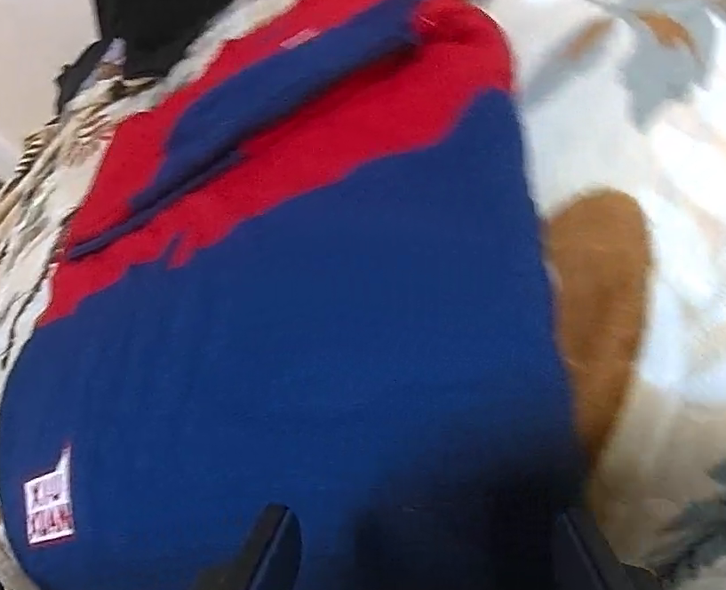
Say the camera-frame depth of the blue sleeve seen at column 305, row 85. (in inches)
12.0
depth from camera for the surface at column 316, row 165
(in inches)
10.3
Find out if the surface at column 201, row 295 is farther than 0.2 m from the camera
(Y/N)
Y
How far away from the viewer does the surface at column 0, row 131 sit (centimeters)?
129.2
